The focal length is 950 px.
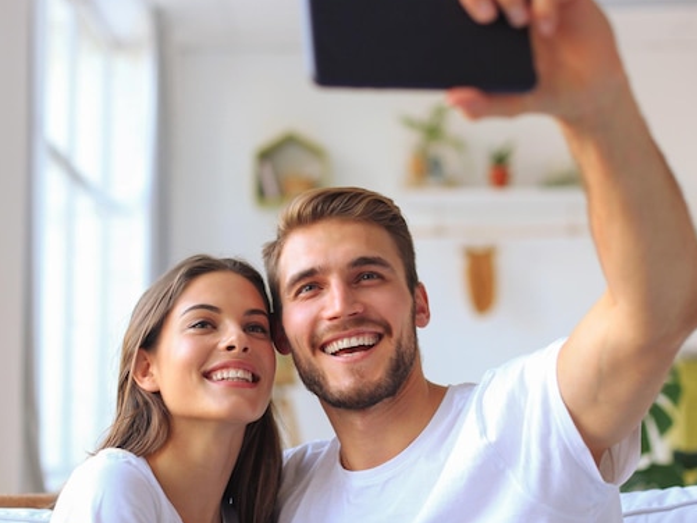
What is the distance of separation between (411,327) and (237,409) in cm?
33

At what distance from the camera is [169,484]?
5.15ft

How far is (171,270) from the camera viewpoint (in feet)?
5.57

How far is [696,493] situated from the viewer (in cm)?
164

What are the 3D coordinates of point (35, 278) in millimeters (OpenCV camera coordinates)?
(-1121, 62, 3368)

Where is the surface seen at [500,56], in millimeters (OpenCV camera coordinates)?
(117, -159, 740)

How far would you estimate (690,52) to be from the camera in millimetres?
6188

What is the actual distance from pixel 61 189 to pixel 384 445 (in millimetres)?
3724

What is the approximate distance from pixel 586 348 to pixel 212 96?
5.13 metres

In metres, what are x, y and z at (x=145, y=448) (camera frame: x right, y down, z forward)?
(-0.34, 0.32, 1.59)

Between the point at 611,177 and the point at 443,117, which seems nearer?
the point at 611,177

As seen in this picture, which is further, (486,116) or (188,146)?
(188,146)

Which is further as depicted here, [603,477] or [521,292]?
[521,292]

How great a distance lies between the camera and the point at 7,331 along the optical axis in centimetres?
315

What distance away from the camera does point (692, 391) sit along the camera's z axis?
5.49 meters

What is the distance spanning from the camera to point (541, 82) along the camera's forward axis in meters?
0.79

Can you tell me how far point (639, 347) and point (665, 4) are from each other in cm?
477

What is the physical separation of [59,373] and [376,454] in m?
3.72

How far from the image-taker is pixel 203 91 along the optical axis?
603cm

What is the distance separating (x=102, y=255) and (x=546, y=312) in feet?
9.07

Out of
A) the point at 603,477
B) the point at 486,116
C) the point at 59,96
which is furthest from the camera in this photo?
the point at 59,96

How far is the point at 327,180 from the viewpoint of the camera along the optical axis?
5.96 m

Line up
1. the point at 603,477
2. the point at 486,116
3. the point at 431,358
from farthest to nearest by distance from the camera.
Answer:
the point at 431,358 → the point at 603,477 → the point at 486,116
